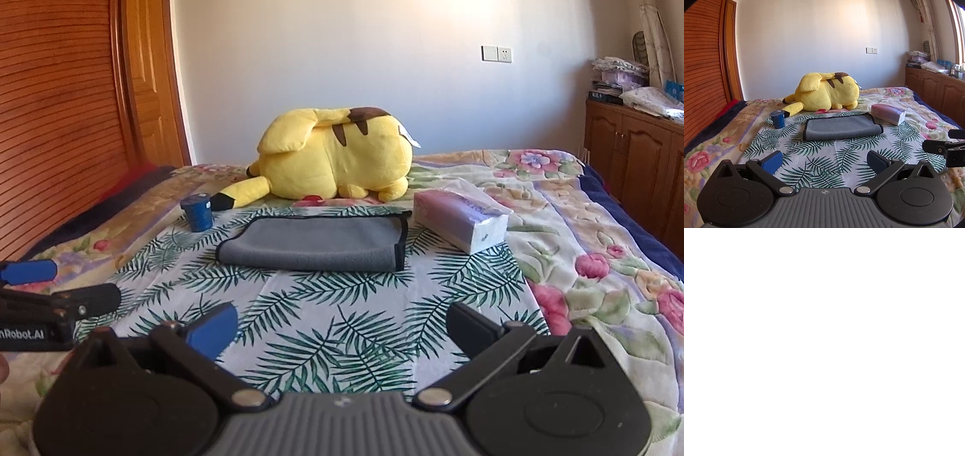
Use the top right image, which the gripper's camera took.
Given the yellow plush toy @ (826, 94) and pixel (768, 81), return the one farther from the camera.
Pixel (768, 81).

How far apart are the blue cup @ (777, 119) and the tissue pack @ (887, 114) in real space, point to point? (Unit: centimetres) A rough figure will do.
roughly 45 cm

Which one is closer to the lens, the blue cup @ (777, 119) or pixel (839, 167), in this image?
Pixel (839, 167), it seems.

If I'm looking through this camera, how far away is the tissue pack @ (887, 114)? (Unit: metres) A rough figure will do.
0.51 m from the camera.

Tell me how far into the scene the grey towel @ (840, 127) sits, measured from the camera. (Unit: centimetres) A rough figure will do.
Depth: 49 cm.

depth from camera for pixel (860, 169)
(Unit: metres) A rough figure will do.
Maybe 0.30 m.

